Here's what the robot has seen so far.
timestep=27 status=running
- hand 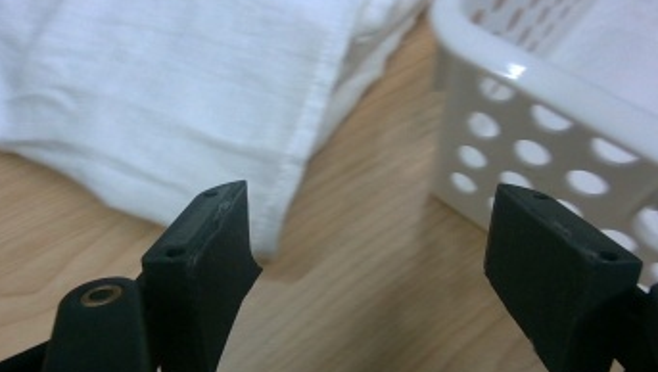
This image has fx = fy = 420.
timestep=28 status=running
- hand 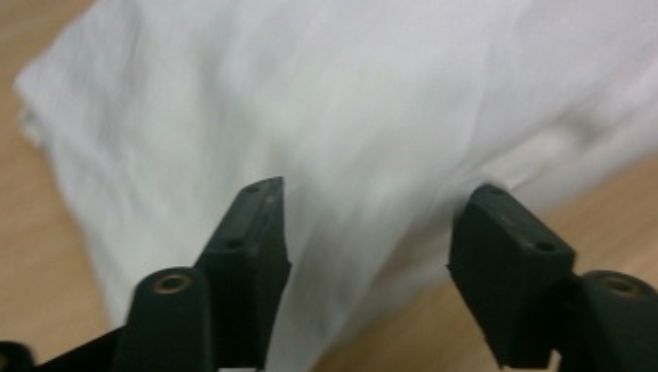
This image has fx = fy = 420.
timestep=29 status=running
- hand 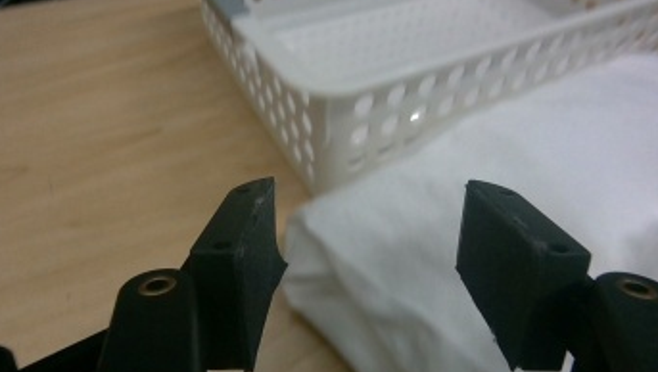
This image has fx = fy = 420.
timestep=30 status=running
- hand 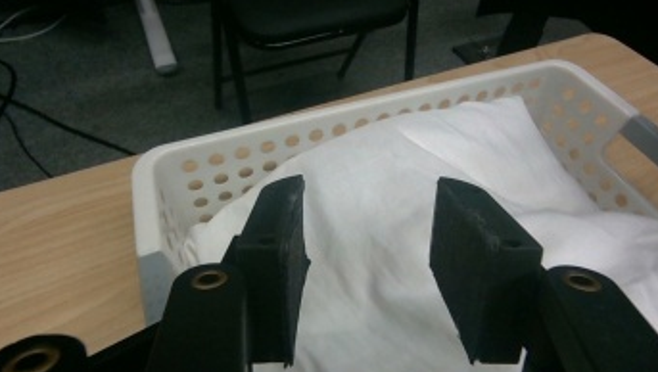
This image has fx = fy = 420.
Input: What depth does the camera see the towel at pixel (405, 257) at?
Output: Approx. 0.195 metres
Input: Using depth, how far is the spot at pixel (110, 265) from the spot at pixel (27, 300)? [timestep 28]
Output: Approx. 0.040 metres
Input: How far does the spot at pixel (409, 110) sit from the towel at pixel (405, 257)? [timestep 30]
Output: Approx. 0.114 metres
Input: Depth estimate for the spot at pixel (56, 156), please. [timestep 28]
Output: Approx. 0.224 metres
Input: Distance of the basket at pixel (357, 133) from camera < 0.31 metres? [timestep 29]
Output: Yep
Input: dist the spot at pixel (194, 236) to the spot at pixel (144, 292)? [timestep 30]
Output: Approx. 0.073 metres
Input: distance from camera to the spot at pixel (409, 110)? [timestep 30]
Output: Approx. 0.272 metres
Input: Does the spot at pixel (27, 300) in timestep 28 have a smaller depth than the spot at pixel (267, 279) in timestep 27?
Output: Nope
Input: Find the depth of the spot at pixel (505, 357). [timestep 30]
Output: Approx. 0.079 metres
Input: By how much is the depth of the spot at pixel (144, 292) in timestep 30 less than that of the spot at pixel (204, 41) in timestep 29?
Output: 0.144 metres
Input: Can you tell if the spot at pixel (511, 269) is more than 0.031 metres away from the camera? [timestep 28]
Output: Yep
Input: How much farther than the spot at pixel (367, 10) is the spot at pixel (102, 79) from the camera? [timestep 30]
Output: Approx. 0.558 metres
